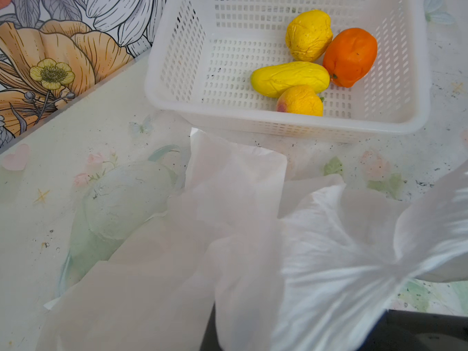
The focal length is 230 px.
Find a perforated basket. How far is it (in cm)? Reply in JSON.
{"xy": [220, 36], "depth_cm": 45.3}
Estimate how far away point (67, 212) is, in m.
0.380
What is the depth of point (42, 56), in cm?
39.0
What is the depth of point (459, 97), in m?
0.379
